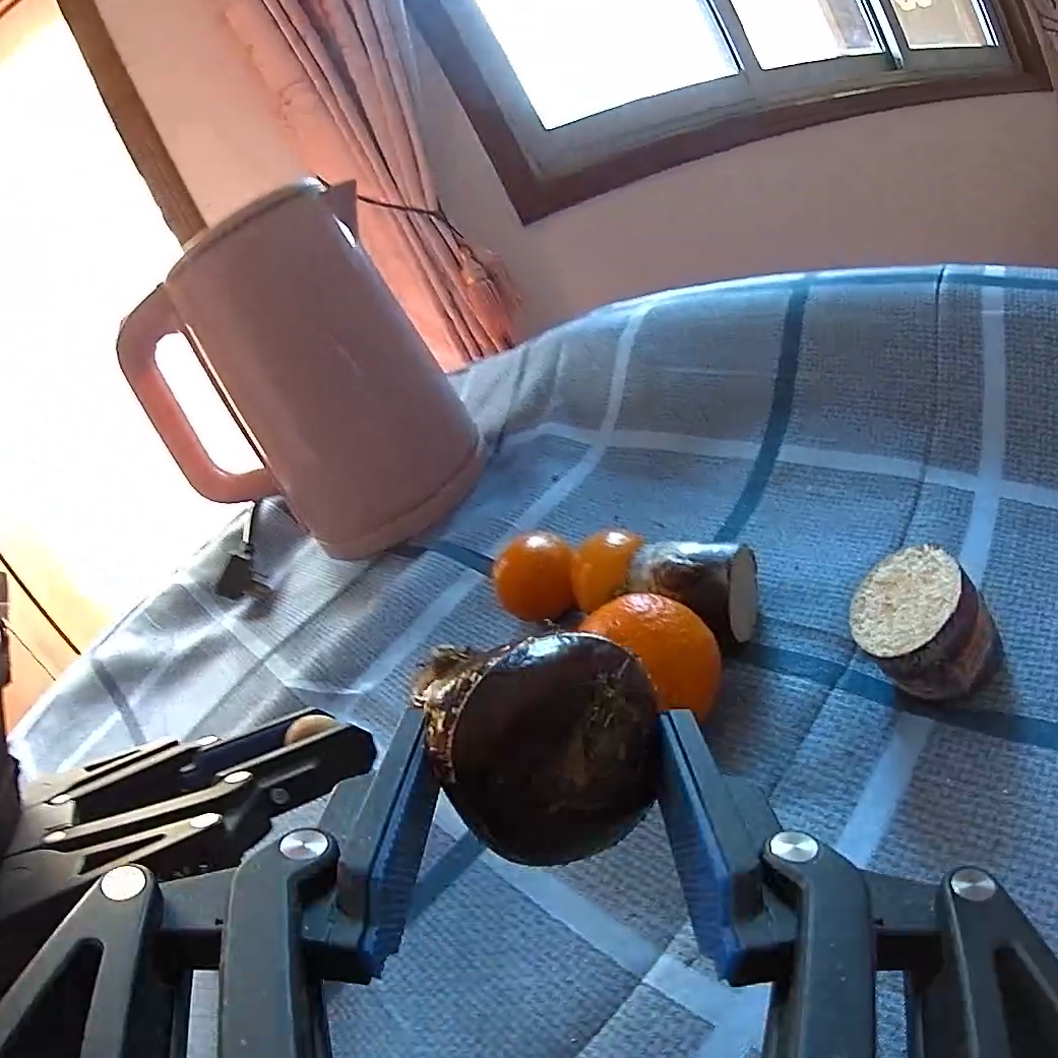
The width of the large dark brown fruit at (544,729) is 40 mm.
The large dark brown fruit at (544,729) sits 100 mm from the camera.
